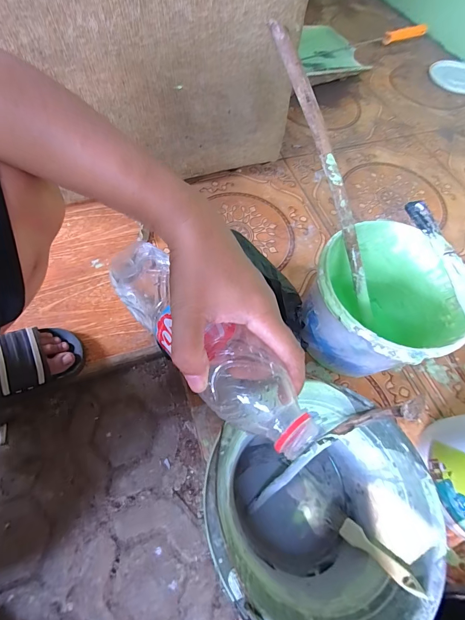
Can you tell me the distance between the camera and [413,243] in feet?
1.778

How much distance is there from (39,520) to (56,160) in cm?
53.0

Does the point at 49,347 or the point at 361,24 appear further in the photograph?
the point at 361,24

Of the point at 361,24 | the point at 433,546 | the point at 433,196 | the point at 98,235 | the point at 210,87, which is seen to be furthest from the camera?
the point at 361,24

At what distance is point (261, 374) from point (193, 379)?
8.3 centimetres

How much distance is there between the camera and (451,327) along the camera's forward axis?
51.5cm

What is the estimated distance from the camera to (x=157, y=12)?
395mm

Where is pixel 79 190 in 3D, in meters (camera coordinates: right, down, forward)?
(-0.124, -0.097, 0.244)

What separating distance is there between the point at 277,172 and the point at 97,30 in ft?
1.694

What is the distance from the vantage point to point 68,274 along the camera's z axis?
635 millimetres

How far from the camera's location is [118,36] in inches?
16.08

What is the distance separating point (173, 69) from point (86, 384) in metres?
0.547

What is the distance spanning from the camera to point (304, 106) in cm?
39.4

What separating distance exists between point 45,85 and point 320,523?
2.001 ft

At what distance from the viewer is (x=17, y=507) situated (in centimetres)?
50.7

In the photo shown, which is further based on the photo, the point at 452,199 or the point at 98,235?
the point at 452,199

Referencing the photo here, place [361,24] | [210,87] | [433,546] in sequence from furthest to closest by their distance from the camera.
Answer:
[361,24], [210,87], [433,546]

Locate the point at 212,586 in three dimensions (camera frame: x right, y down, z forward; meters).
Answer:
(-0.035, 0.375, 0.509)

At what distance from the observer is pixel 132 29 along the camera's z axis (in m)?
0.406

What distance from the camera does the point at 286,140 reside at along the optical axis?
0.860 m

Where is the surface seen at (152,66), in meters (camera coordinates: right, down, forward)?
(-0.126, -0.379, 0.460)

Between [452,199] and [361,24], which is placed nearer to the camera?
[452,199]

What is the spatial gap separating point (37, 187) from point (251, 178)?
620 mm
